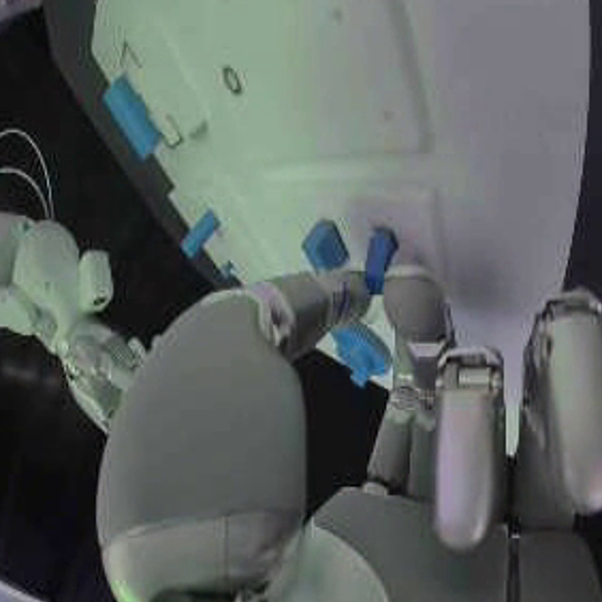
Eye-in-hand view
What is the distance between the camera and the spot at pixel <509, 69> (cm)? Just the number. 5.4
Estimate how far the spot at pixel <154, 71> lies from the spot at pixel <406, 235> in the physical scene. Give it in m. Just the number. 0.170
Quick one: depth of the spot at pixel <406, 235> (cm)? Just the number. 11.8
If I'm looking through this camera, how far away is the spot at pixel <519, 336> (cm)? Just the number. 10.6
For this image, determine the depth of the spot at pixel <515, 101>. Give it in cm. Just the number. 5.8
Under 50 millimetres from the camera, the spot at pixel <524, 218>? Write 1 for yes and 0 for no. 0
